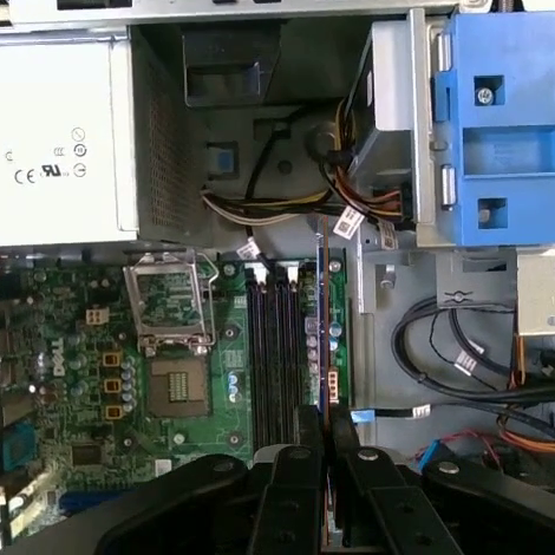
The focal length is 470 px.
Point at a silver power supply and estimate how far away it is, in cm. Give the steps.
Position in the image: (20, 129)
Edge pixels: (53, 32), (60, 243)
Span in the image = √((60 − 53)² + (243 − 32)²) = 211 px
Physical span ≈ 8.0 cm
Depth = focal length × physical span / span in the image = 470 × 8.0 / 211 = 17.8 cm
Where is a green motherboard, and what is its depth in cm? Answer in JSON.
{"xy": [67, 379], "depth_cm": 32.6}
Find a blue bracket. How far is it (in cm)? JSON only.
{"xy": [503, 129], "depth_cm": 16.6}
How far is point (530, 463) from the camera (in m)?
0.316
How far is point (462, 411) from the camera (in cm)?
32.7
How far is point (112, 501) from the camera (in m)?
0.091
